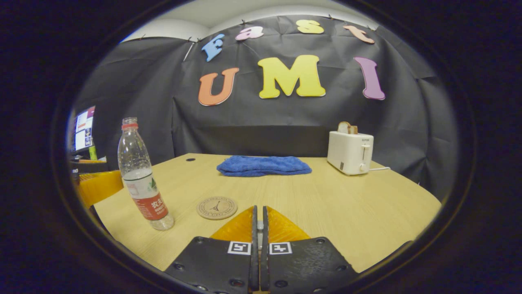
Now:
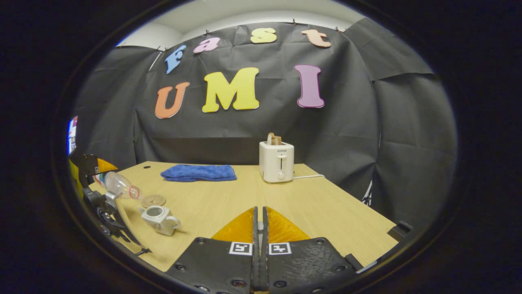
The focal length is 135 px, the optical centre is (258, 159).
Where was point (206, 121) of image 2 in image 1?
[265, 107]
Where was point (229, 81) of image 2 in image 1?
[288, 67]
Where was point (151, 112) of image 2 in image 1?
[193, 99]
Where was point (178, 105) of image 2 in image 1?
[228, 91]
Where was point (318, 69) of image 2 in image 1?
[374, 63]
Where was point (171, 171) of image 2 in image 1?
[229, 164]
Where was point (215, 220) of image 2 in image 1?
[325, 224]
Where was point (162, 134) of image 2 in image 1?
[210, 123]
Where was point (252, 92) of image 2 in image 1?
[317, 79]
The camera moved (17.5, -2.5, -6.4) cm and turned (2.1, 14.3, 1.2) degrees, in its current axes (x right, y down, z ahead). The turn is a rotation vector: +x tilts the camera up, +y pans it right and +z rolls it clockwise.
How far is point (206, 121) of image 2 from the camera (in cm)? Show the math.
Same point in image 1: (265, 107)
Lens distortion: too large to triangulate
Depth by eye ≈ 72.5 cm
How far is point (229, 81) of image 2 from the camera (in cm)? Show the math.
Same point in image 1: (288, 67)
Lens distortion: too large to triangulate
Depth by eye ≈ 65.9 cm
